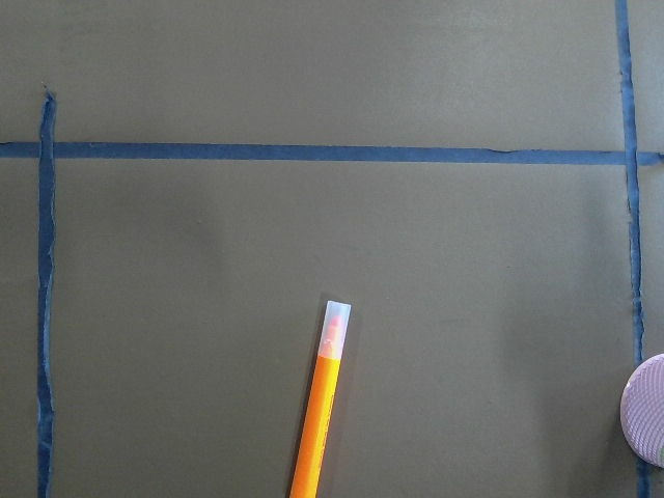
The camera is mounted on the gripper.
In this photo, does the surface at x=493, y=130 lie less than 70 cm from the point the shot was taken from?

yep

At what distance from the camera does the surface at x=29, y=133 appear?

About 29.9 cm from the camera.

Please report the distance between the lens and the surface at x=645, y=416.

32.3 cm.

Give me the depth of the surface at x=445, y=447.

It's about 32.5 cm away.

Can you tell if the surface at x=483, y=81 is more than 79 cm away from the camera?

nope

